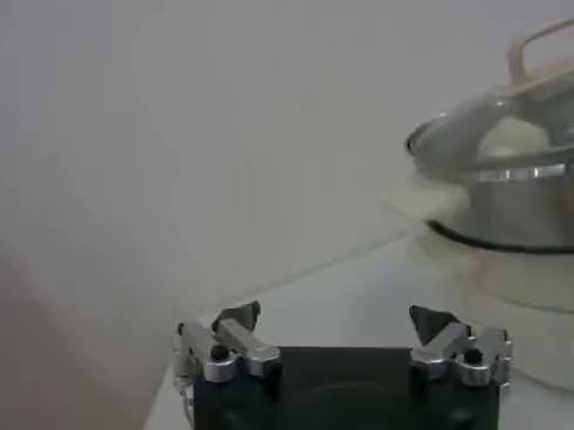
Camera distance of the surface at (x=228, y=170)?
1) 25.8 inches
2) 50.1 inches
1
Camera distance of the surface at (x=352, y=165)?
1) 76.4 inches
2) 44.1 inches
3) 25.5 inches
3
Camera distance of the surface at (x=465, y=285)?
1) 14.0 inches
2) 6.7 inches
1
Camera distance of the surface at (x=75, y=402)?
1) 57.0 inches
2) 17.8 inches
3) 31.8 inches
3
